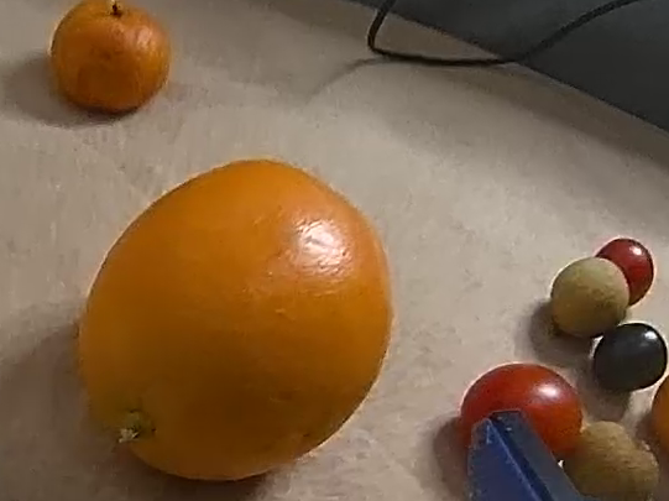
will need to grip the large orange seen at (233, 325), how wide is it
Answer in centimeters. Reply in plain English.
=> To grasp the large orange seen at (233, 325), the gripper must open about 5.8 cm.
